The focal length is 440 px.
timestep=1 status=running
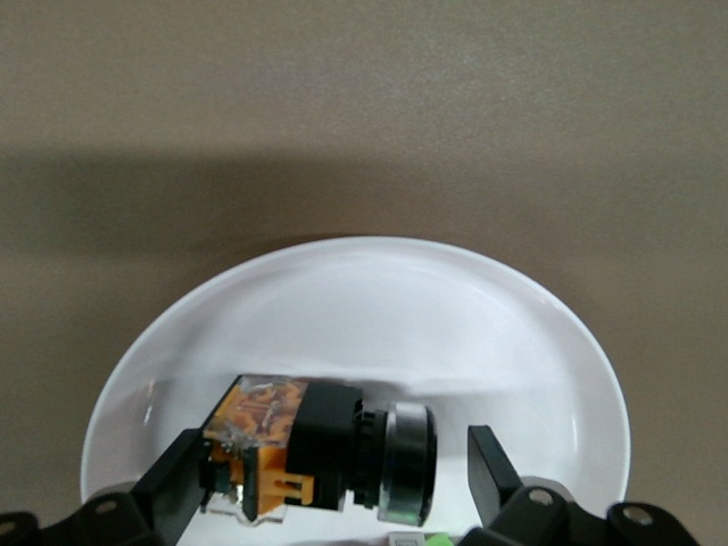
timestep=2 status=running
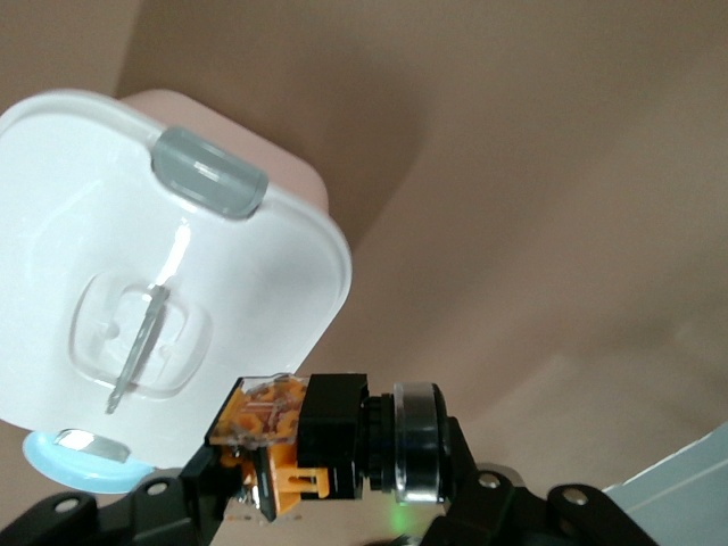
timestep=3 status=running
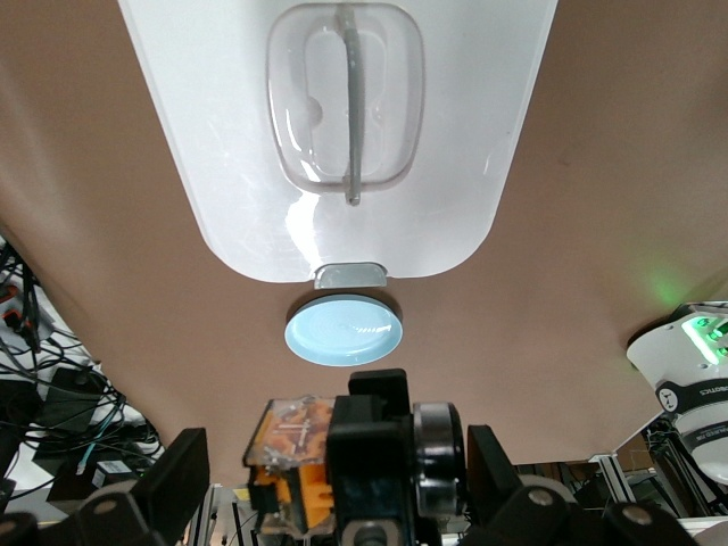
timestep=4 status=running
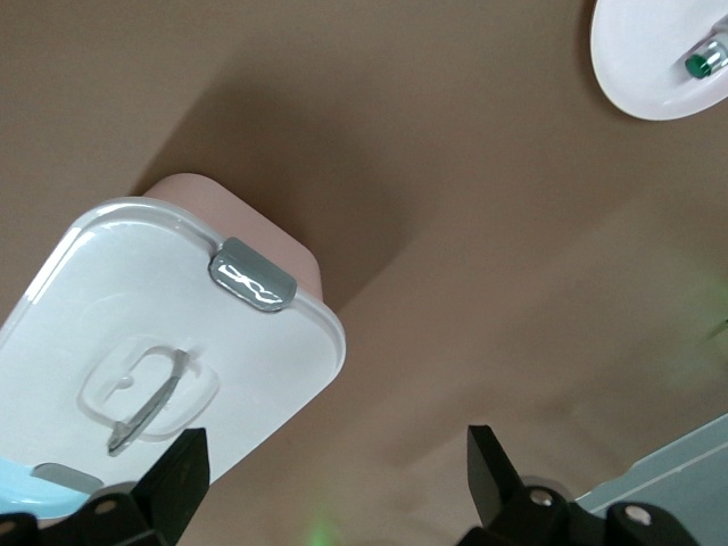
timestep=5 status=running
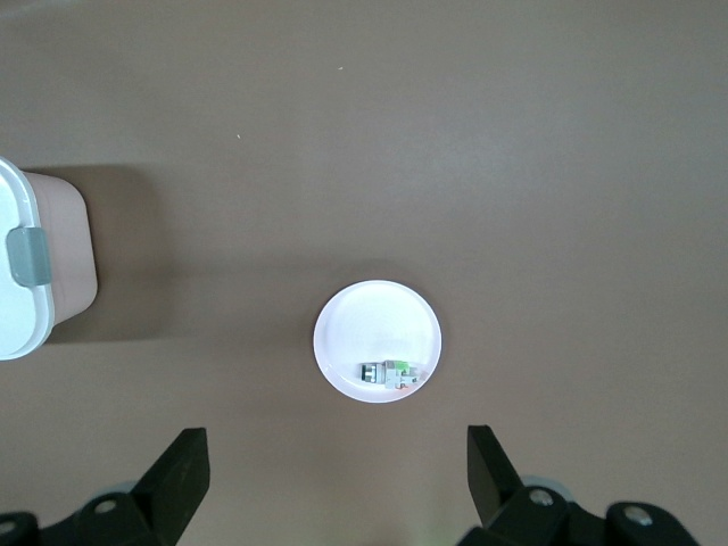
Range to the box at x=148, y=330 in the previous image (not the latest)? 350 mm
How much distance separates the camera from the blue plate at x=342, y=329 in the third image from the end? 707 mm
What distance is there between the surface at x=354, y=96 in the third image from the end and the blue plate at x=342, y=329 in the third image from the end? 483 mm
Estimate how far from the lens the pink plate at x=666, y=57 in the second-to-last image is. 404 mm
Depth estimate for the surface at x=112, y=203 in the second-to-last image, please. 299 mm
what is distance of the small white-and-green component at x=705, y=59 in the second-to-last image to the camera 387 mm
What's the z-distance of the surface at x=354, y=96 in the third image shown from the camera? 266 mm
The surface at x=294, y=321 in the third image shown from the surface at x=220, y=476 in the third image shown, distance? 768 mm
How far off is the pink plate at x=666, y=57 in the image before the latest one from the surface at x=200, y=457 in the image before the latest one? 497 mm
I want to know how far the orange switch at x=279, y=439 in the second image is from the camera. 114 mm
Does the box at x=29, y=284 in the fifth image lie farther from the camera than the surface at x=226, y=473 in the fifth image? No
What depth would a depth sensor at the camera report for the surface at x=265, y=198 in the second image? 274 mm
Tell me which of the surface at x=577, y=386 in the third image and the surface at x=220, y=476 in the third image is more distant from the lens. The surface at x=220, y=476 in the third image
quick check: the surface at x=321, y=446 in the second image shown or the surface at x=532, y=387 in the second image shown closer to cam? The surface at x=321, y=446 in the second image shown
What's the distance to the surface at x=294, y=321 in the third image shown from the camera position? 674 mm
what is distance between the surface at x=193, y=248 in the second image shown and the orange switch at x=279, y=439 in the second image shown 207 mm
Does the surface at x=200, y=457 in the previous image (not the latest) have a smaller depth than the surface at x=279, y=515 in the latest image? Yes
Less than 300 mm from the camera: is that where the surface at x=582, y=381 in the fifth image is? No
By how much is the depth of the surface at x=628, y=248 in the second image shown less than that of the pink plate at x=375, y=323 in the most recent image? 173 mm
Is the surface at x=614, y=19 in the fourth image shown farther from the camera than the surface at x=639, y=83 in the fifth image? No
